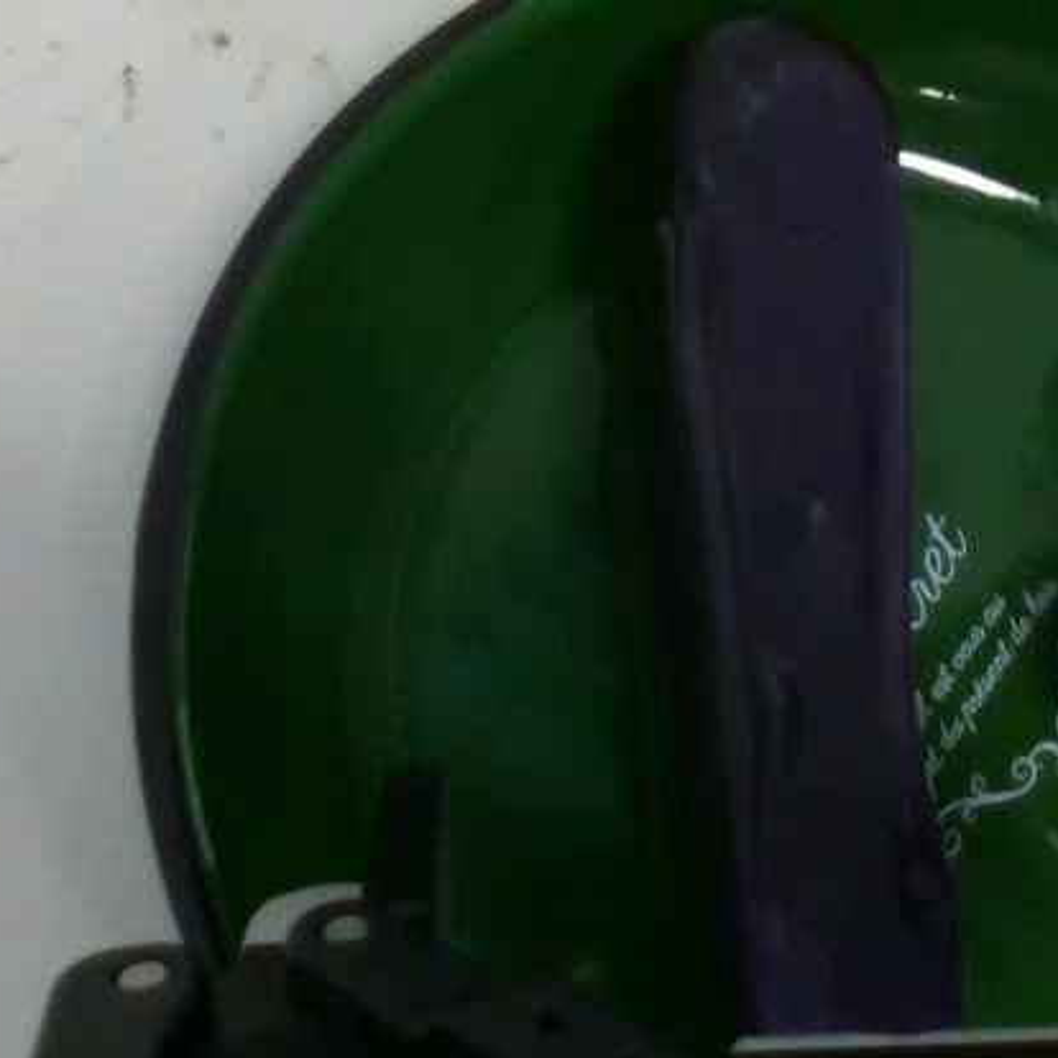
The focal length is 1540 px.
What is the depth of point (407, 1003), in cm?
12.3
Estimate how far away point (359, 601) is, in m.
0.225
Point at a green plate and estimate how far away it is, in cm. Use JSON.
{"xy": [397, 530], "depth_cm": 22.9}
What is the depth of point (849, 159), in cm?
21.4
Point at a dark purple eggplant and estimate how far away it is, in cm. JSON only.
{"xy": [783, 509], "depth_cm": 20.5}
